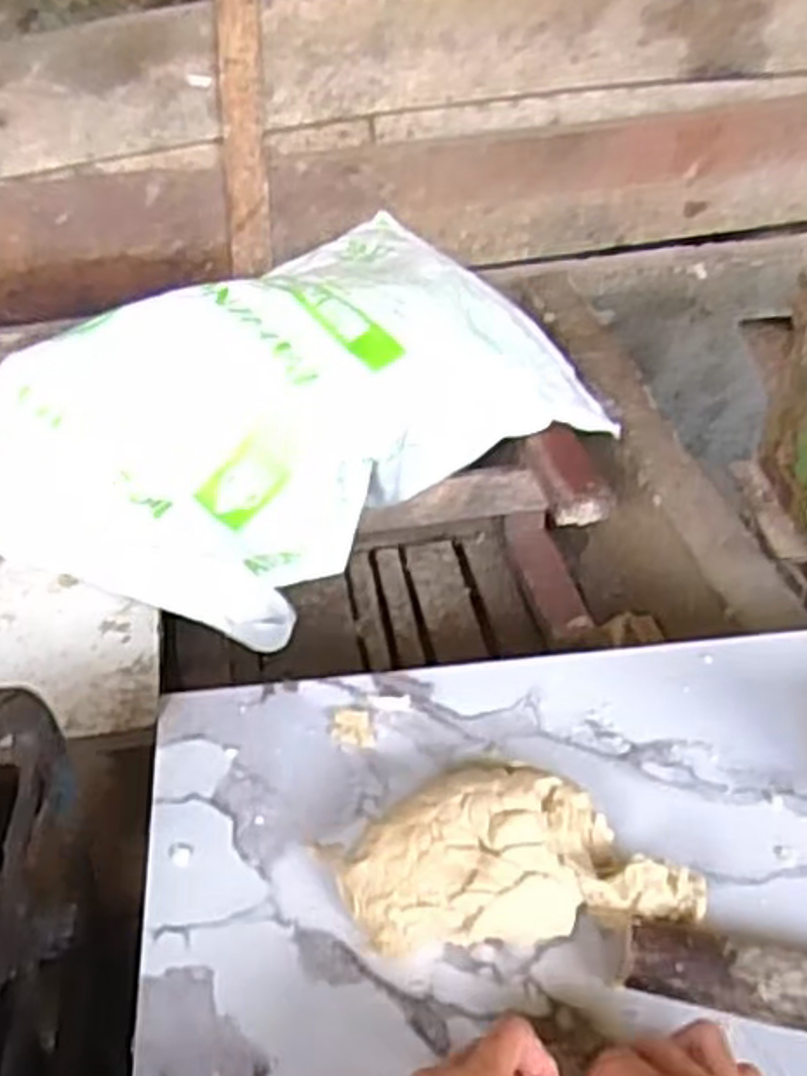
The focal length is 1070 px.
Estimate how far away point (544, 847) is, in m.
0.531
